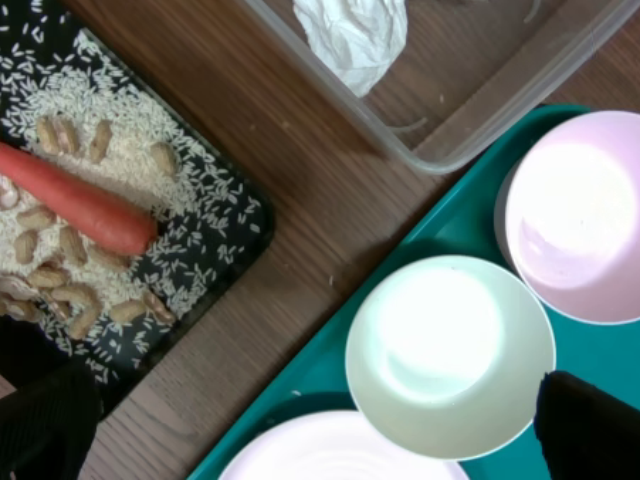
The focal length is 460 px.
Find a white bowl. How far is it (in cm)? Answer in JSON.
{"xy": [451, 360], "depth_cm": 29.7}
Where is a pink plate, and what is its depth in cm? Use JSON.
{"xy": [322, 446], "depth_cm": 30.5}
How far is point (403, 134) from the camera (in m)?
0.298
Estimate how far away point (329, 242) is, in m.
0.305
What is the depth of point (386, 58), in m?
0.280
